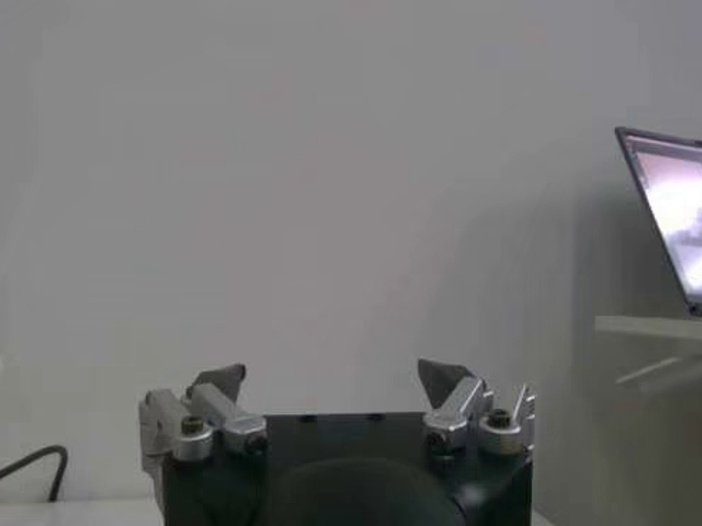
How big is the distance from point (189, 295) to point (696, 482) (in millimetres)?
729

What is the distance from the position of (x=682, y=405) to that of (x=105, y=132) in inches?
31.85

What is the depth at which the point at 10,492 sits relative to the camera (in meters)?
0.46

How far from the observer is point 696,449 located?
0.68 metres

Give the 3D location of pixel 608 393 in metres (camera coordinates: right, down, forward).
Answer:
(0.339, 0.173, 0.642)

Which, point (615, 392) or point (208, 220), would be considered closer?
point (208, 220)

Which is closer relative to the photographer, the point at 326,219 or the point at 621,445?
the point at 326,219

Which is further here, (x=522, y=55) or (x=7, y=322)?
(x=522, y=55)

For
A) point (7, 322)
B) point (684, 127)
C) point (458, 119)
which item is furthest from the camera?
point (684, 127)

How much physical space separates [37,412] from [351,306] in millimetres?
345

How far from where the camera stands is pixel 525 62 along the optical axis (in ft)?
2.00

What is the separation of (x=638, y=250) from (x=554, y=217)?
13.9 cm

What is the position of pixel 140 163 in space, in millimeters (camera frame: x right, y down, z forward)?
(-219, -103, 482)

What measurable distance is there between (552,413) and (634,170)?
31.3cm

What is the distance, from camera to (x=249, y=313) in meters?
0.51

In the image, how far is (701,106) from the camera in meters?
0.70

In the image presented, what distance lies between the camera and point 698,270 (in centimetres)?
53.7

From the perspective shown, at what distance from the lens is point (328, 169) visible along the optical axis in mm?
538

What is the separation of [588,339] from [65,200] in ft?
2.11

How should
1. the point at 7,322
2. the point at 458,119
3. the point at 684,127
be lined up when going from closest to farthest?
1. the point at 7,322
2. the point at 458,119
3. the point at 684,127

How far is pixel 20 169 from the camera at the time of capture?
1.482 feet

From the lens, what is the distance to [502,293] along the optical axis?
0.60m

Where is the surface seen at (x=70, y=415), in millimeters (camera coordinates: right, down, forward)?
(-289, 157, 467)
